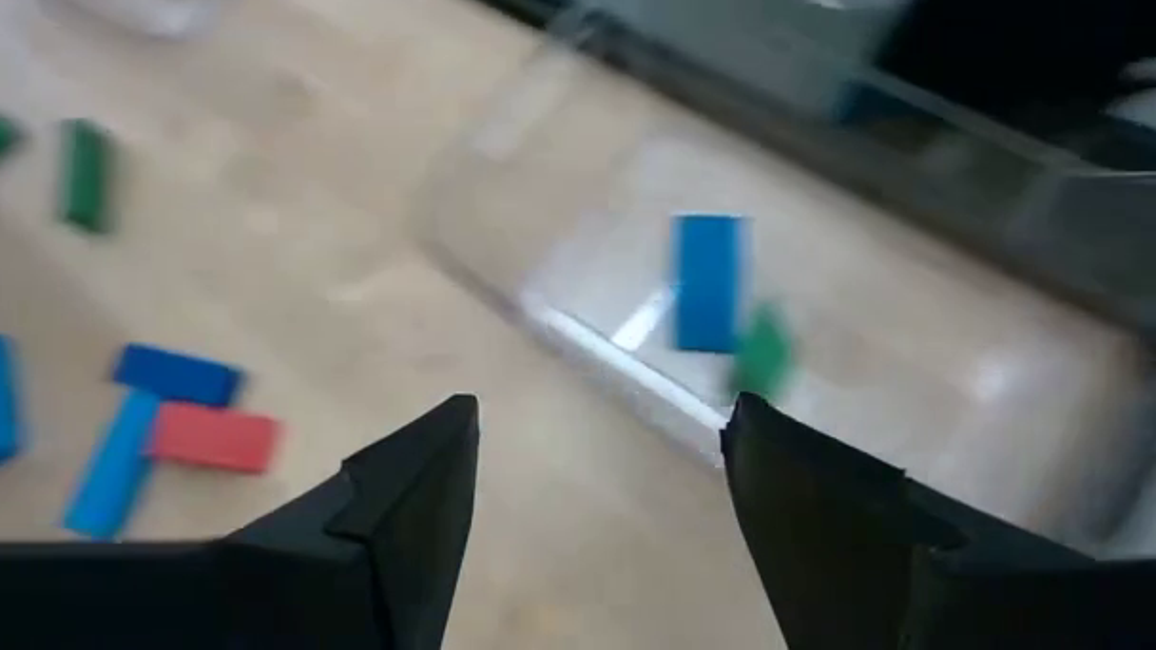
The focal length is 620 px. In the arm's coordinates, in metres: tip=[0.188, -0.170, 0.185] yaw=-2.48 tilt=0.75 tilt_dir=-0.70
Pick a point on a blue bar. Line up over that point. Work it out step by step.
Blue bar: at (708, 282)
Spot straight below the gripper: (653, 498)
Error right in the image: about 0.033 m
Error up in the image: about 0.100 m
Image right, in the arm's axes = (cos(yaw), sin(yaw)) = (cos(-2.48), sin(-2.48)) = (-0.789, -0.614)
Image up, in the arm's axes = (-sin(yaw), cos(yaw)) = (0.614, -0.789)
Move = error right * image right + error up * image up = 0.033 * (-0.789, -0.614) + 0.100 * (0.614, -0.789) = (0.035, -0.099) m
Target = tip + move = (0.188, -0.170) + (0.035, -0.099) = (0.223, -0.269) m
Length of the move = sqrt(0.035^2 + (-0.099)^2) = 0.105 m
Lined up to begin with (within 0.02 m)? 0.105 >= 0.02, so no
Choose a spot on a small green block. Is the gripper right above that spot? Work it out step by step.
Small green block: at (763, 352)
Spot straight below the gripper: (653, 498)
Error right in the image: about 0.057 m
Error up in the image: about 0.067 m
Image right, in the arm's axes = (cos(yaw), sin(yaw)) = (cos(-2.48), sin(-2.48)) = (-0.789, -0.614)
Image up, in the arm's axes = (-sin(yaw), cos(yaw)) = (0.614, -0.789)
Move = error right * image right + error up * image up = 0.057 * (-0.789, -0.614) + 0.067 * (0.614, -0.789) = (-0.004, -0.088) m
Target = tip + move = (0.188, -0.170) + (-0.004, -0.088) = (0.184, -0.258) m
Length of the move = sqrt((-0.004)^2 + (-0.088)^2) = 0.088 m
Lined up (within 0.02 m)? 0.088 >= 0.02, so no
